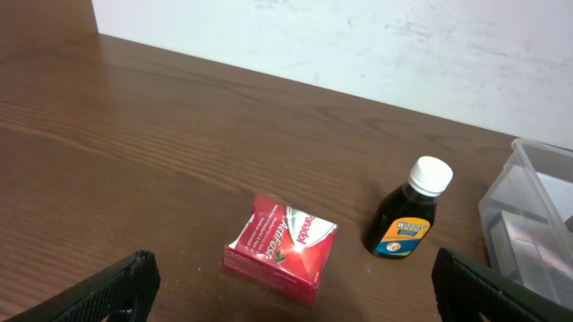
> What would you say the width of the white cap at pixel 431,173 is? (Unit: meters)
0.030 meters.
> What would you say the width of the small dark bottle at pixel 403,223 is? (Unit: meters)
0.046 meters.
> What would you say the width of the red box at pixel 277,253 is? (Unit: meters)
0.075 meters.
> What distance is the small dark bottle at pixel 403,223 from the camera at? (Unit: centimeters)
26.2 centimeters.
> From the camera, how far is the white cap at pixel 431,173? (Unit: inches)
9.2 inches.
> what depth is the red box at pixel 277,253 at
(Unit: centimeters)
24.2 centimeters.
